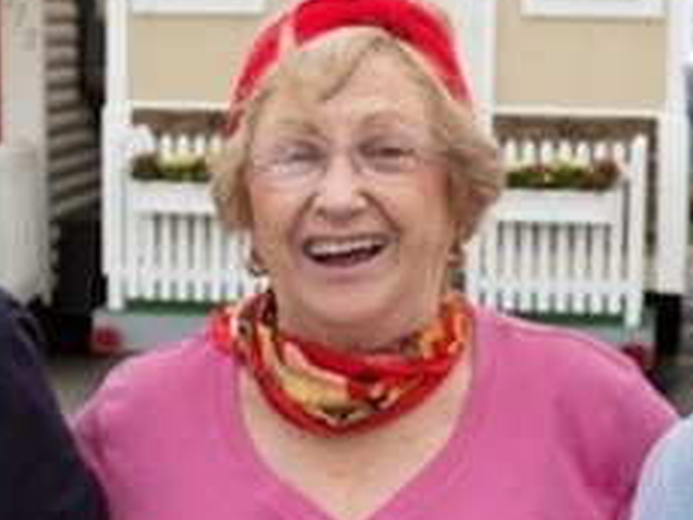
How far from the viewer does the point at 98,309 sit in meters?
9.55

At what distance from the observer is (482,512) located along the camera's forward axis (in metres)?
2.26

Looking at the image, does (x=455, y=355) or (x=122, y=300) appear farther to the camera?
(x=122, y=300)

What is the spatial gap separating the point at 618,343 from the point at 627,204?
67 cm

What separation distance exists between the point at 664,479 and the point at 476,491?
249 mm

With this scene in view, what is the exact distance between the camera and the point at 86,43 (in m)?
11.0

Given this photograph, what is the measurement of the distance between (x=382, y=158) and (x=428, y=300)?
0.20m

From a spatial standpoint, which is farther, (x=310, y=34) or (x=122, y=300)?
(x=122, y=300)

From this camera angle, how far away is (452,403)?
7.68 feet

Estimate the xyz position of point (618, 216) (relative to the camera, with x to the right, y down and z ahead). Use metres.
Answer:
(1.31, -0.21, 8.71)

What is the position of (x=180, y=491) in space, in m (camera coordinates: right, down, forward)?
(-0.21, 0.29, 2.32)

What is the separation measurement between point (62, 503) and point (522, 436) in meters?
0.57

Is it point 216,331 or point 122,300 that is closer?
point 216,331

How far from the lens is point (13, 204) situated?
9.87m

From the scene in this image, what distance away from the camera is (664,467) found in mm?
2151

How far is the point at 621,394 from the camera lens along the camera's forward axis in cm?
235

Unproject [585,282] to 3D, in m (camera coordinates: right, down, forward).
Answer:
(1.16, 0.11, 8.86)

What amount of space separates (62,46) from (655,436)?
866 centimetres

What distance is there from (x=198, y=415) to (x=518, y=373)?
1.37ft

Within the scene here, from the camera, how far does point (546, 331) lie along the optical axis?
247 cm

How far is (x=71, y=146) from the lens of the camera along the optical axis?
10.9m
